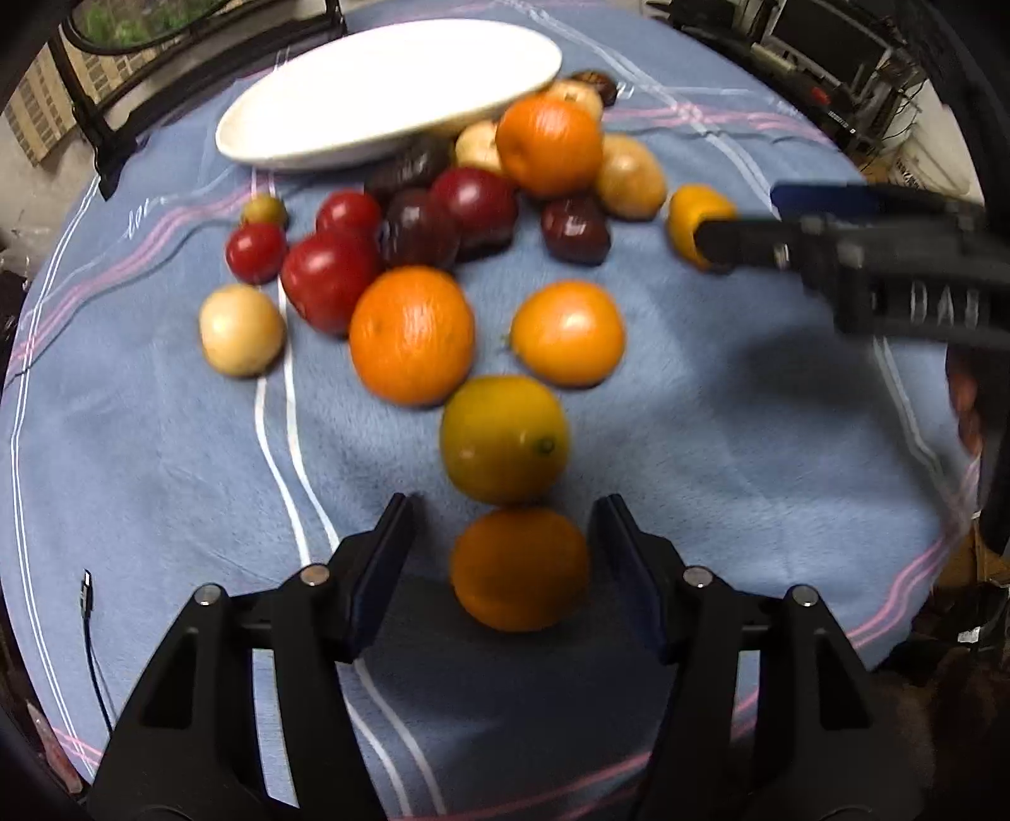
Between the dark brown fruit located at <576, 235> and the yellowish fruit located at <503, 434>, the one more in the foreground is the yellowish fruit.
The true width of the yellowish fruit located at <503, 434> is 1.4in.
